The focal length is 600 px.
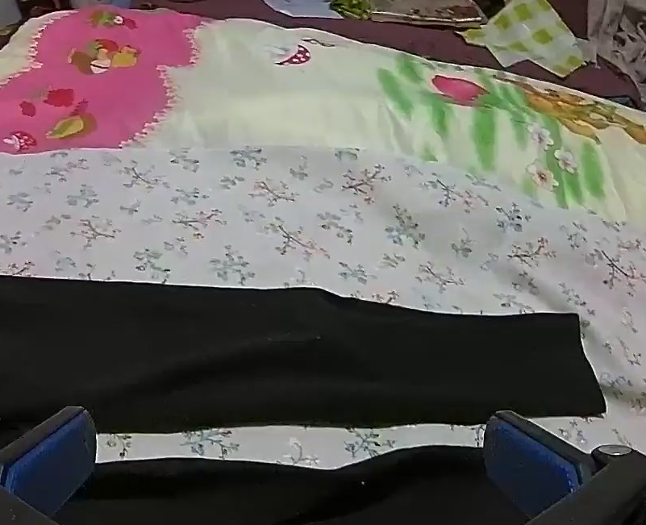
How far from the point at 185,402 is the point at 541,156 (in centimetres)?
61.2

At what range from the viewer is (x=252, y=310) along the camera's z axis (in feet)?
1.762

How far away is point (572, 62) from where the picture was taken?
1679 millimetres

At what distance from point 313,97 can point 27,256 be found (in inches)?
17.31

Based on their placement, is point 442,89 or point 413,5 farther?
point 413,5

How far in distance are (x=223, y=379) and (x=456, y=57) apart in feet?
4.414

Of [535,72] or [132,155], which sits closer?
[132,155]

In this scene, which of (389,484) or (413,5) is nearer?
(389,484)

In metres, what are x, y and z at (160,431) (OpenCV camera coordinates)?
(-0.129, 0.136, 0.450)

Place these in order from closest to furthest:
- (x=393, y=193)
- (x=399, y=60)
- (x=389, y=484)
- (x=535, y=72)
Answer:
(x=389, y=484) → (x=393, y=193) → (x=399, y=60) → (x=535, y=72)

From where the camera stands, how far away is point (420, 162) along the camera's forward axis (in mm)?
730

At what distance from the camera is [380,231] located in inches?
26.18

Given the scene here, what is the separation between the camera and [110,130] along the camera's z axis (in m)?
0.758

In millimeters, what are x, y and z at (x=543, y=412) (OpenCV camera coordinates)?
(204, 138, 511)

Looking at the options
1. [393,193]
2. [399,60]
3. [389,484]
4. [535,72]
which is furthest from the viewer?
[535,72]

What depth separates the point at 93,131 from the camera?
75.8cm

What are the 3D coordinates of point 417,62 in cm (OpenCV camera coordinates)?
(17.4, -36.3, 103.3)

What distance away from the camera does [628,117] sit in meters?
0.976

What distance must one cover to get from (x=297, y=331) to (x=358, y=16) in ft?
4.710

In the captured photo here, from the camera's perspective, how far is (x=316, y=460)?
45.4 cm

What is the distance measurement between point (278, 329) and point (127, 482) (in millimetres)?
195

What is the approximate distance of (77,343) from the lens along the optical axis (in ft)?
1.612

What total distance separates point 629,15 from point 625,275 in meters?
1.678
